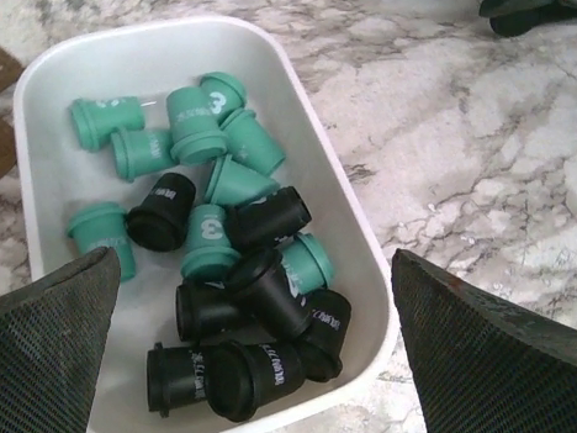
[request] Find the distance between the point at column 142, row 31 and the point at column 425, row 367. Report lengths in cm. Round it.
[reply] Approx. 26 cm.
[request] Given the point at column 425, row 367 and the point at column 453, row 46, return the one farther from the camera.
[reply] The point at column 453, row 46.
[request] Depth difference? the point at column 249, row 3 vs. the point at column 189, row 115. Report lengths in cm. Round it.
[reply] Approx. 13 cm.
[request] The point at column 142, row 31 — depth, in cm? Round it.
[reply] Approx. 29 cm.
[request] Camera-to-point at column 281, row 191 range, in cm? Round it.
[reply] Approx. 28 cm.
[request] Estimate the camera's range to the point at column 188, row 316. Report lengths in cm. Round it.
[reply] Approx. 25 cm.
